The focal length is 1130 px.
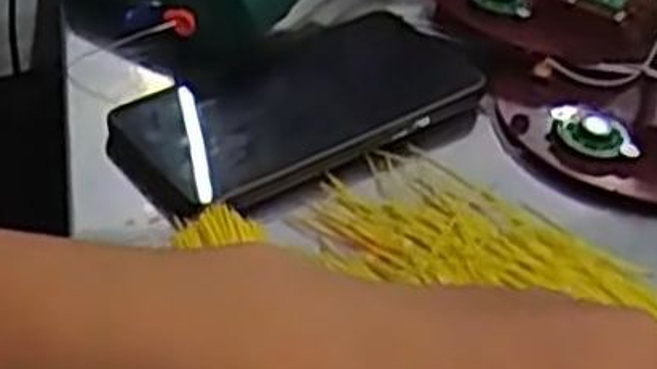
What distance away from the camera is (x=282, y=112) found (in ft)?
1.74

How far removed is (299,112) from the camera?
53.7 centimetres

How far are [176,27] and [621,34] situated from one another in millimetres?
210

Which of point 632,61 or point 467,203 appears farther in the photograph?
point 632,61

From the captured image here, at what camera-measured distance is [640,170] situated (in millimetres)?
508

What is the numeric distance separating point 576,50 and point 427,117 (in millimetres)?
89

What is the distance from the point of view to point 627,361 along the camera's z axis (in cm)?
28.7

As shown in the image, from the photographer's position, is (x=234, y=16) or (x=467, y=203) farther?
(x=234, y=16)

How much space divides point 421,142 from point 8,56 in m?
0.37

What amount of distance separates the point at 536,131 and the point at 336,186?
0.10m

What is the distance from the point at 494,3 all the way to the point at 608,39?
0.06m

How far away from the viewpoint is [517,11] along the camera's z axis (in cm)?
56.5

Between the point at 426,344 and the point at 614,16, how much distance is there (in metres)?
0.31

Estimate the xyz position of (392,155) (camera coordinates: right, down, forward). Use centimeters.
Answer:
(2.8, -1.3, 50.8)

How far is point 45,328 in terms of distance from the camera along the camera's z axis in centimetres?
30.2

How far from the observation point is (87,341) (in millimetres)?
303

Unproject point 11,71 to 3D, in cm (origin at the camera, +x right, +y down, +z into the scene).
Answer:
(-22.2, -7.9, 77.0)

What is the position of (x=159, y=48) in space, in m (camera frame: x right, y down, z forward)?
(-0.083, -0.066, 0.545)

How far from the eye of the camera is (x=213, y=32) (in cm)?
54.1

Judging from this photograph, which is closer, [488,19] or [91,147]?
[91,147]

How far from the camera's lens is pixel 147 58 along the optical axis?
55.2 cm
